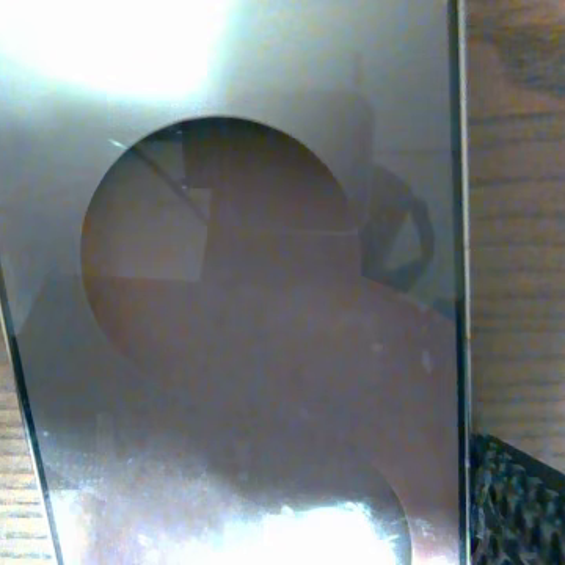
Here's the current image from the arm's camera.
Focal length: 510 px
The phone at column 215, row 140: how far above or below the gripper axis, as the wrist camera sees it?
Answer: Up: 6 cm.
